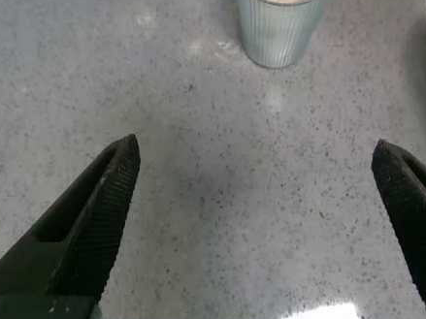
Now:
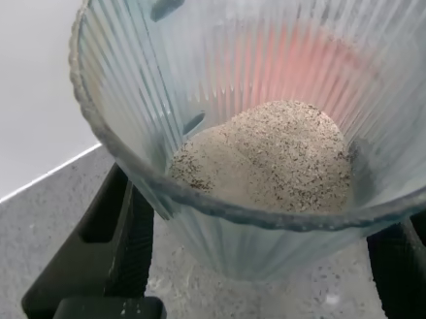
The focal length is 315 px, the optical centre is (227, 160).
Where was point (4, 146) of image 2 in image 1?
out of view
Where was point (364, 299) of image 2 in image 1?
[393, 83]
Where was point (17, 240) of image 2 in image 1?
out of view
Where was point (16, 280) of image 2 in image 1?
[83, 19]
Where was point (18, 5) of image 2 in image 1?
out of view
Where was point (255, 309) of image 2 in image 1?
[309, 76]
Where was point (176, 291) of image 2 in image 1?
[243, 53]
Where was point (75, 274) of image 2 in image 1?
on the gripper
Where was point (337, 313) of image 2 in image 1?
[371, 89]
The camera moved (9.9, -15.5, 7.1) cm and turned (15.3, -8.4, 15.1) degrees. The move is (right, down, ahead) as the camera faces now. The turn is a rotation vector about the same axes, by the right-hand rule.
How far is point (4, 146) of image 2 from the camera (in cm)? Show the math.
In image 1: out of view, so can't triangulate
Depth by eye ≈ 35.4 cm
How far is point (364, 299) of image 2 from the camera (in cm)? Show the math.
In image 1: (393, 83)
Lens distortion: small
With the camera's turn undone = (393, 83) rotated by (-15.3, 8.4, -15.1) degrees = (430, 117)
Shift in y = 117 − 299 = -182 px
Pixels from centre = 117 − 160 = -43 px
Depth = (focal length × move down − pixels from centre × move ahead) ÷ shift = (315 × (-15.5) − (-43) × 7.1) ÷ (-182) = (-4882.5 − (-305.3)) ÷ (-182) = -4577.2 ÷ (-182) = 25.1 cm
